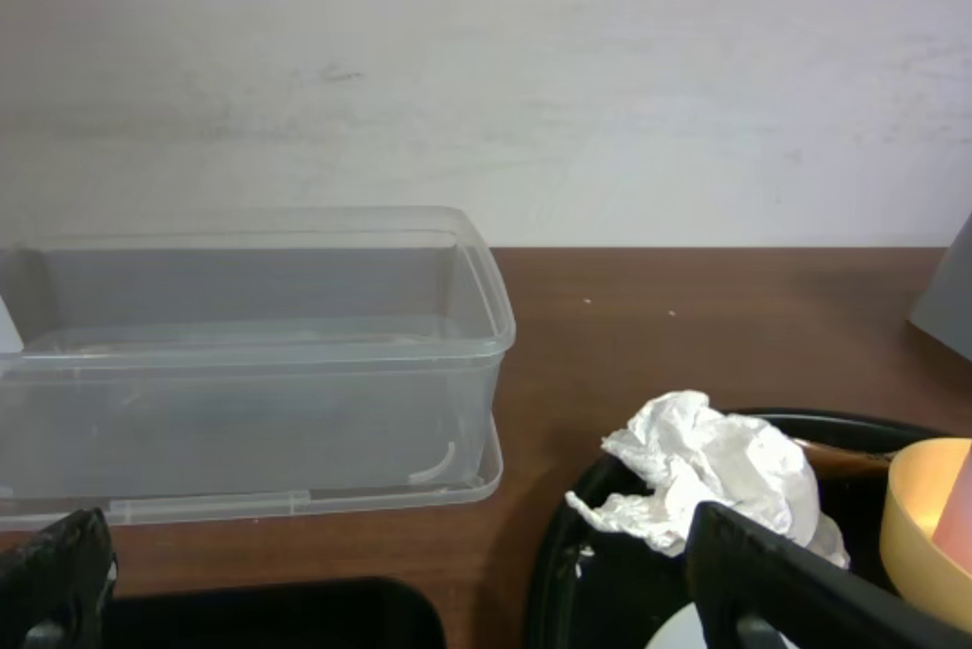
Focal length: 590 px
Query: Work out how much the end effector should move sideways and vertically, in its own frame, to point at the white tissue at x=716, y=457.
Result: Shift 6.2 inches to the right and 4.6 inches down.
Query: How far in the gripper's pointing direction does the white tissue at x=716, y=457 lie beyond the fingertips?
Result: The white tissue at x=716, y=457: 6.6 inches.
